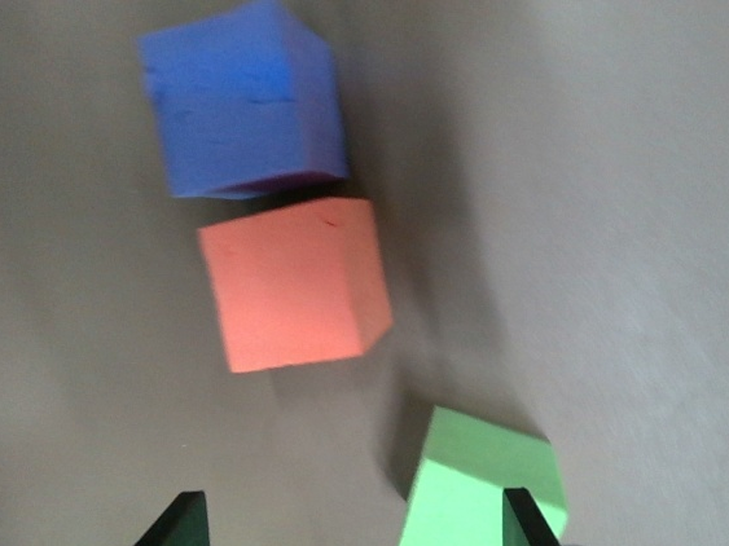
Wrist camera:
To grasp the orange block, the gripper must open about 7 centimetres.
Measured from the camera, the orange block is 20 centimetres away.
